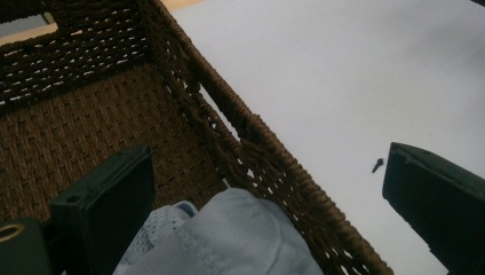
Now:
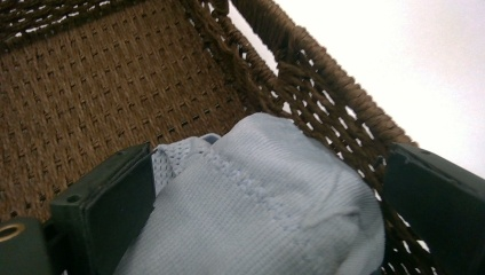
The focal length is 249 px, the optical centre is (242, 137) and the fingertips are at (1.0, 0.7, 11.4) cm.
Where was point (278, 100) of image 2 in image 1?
[243, 167]
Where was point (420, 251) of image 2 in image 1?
out of view
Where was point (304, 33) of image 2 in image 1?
[258, 121]
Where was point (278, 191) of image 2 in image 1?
[233, 265]
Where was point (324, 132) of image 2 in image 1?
[281, 196]
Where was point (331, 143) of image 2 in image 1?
[287, 207]
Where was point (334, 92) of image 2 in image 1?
[283, 168]
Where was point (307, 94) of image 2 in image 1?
[264, 165]
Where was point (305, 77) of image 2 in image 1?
[262, 153]
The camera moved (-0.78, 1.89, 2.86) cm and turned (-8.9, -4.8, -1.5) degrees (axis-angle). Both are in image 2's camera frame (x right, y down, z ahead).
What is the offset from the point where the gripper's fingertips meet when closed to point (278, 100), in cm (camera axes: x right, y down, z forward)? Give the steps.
In image 1: (243, 167)
Lens distortion: small
With the camera's turn undone = (243, 167) rotated by (8.9, 4.8, 1.5) degrees = (264, 128)
Shift in y = 128 - 100 = 28 px
Pixels from centre = 128 - 137 = -9 px
Depth = (focal length * move down - pixels from centre * move ahead) / shift = (249 * 1.89 - (-9) * 2.86) / 28 = (470.61 - (-25.74)) / 28 = 496.35 / 28 = 17.7 cm
Right of the camera = (x - centre x) * depth / focal length = (278 - 242) * 17.7 / 249 = 2.6 cm
Down from the camera = (y - centre y) * depth / focal length = (100 - 137) * 17.7 / 249 = -2.6 cm
Offset = (right, down, depth) - fingertips = (2.6, -2.6, 17.7) - (1.0, 0.7, 11.4) = (1.6, -3.3, 6.3) cm
Between the fingers? no
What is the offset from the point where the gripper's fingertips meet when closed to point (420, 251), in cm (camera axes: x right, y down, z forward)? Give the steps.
In image 1: out of view, so can't triangulate
Depth ≈ 11.4 cm
Right of the camera = (x - centre x) * depth / focal length = (420 - 242) * 11.4 / 249 = 8.1 cm
Down from the camera = (y - centre y) * depth / focal length = (251 - 137) * 11.4 / 249 = 5.2 cm
Offset = (right, down, depth) - fingertips = (8.1, 5.2, 11.4) - (1.0, 0.7, 11.4) = (7.1, 4.5, 0.0) cm
Between the fingers? no
